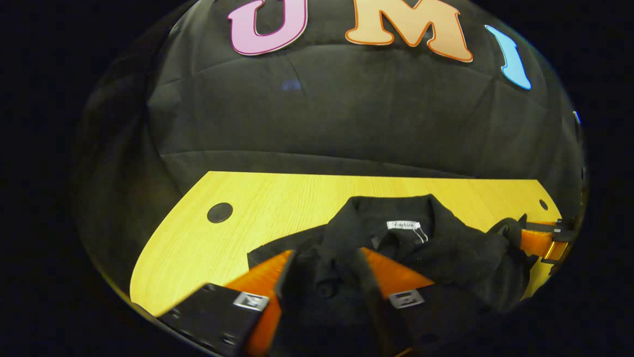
**Question:** Find the depth of the yellow wooden table near (261, 197).
Options: 0.275 m | 0.454 m | 0.167 m | 0.102 m
**Answer:** 0.275 m

**Question:** Estimate the extra distance from the camera to point (200, 177) compared with point (252, 212).
Options: 0.304 m | 0.154 m
**Answer:** 0.304 m

**Question:** Distance from camera to point (200, 97): does it exceed 0.2 m?
Options: Yes | No
**Answer:** Yes

**Question:** Find the distance between point (256, 192) and the camera.
Options: 0.090 m | 0.285 m | 0.194 m | 0.132 m
**Answer:** 0.285 m

**Question:** Which object lies further away from the lens, point (339, 55) or point (200, 156)?
Options: point (200, 156) | point (339, 55)
**Answer:** point (200, 156)

**Question:** Where along the depth axis is point (379, 88), counting from the camera?
Options: 0.325 m | 0.040 m | 0.081 m | 0.162 m
**Answer:** 0.325 m

**Question:** Measure the straight-line distance from point (252, 212) to point (379, 88).
Options: 0.384 m | 0.190 m
**Answer:** 0.384 m

